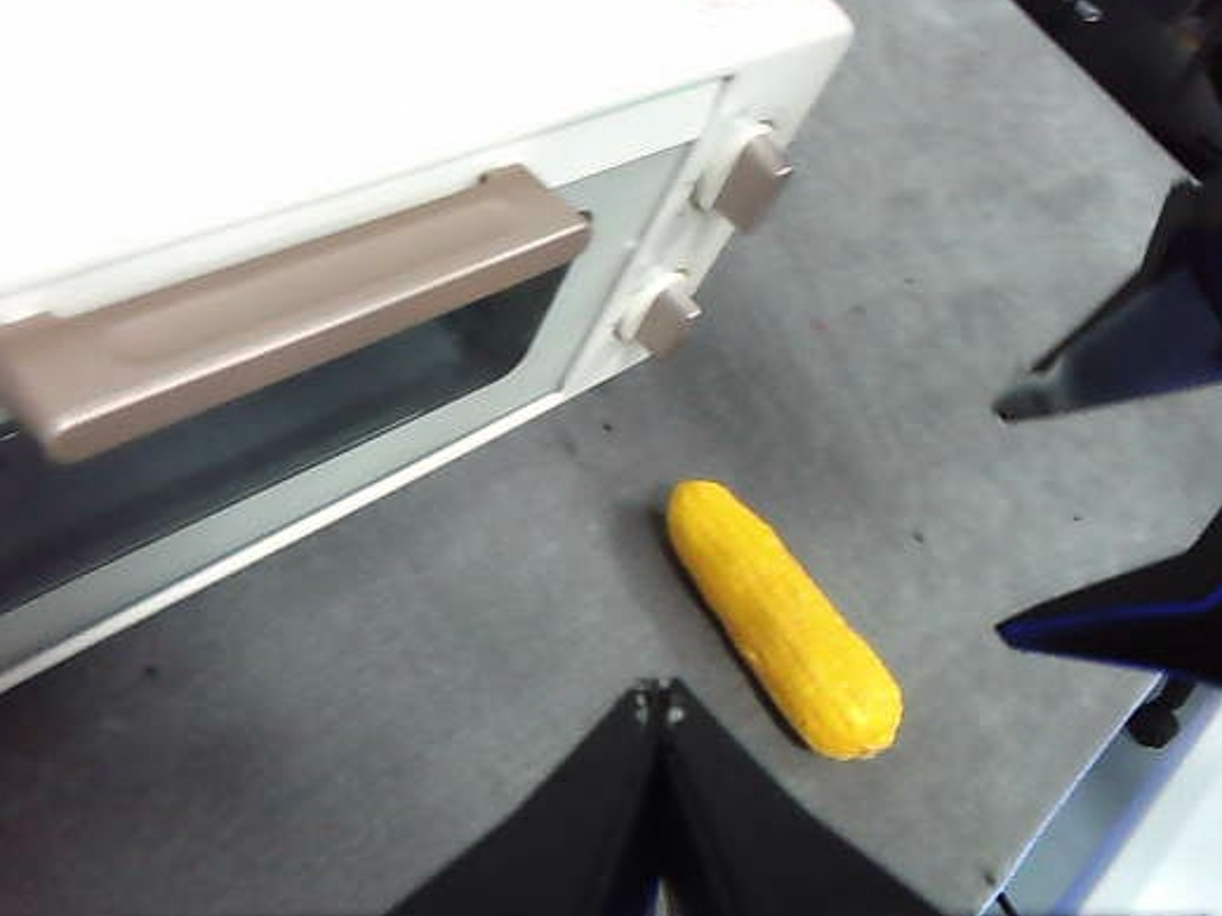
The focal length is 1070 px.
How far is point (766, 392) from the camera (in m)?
0.543
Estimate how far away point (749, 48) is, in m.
0.314
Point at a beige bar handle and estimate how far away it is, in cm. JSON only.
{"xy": [286, 314], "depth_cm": 21.3}
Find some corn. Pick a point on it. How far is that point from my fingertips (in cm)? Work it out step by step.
Where the fingertips would meet: pixel (666, 757), depth ≈ 12.3 cm
Corn: pixel (782, 620), depth ≈ 42.7 cm
Forward = object depth − fingertip depth = 42.7 − 12.3 = 30.4 cm
Right of the fingertips ≈ 4.9 cm
Down from the fingertips ≈ 1.8 cm
Distance = √(forward² + right² + down²) = √(30.4² + 4.9² + 1.8²) = 30.8 cm
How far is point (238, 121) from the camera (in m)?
0.224
